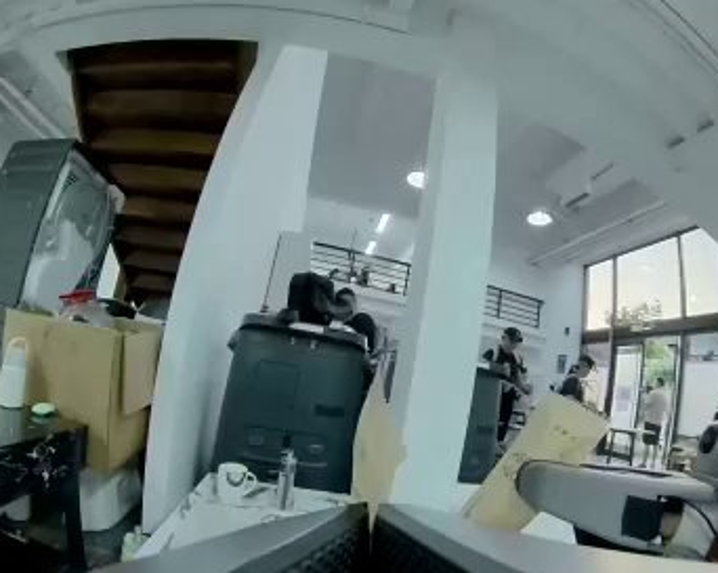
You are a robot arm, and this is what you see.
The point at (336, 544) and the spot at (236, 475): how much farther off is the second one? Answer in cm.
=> 61.5
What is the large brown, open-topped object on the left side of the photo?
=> It is a cardboard box.
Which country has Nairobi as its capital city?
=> Kenya
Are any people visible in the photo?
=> Yes, several people are visible in the background.
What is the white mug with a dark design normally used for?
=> It is normally used for drinking beverages such as coffee or tea.
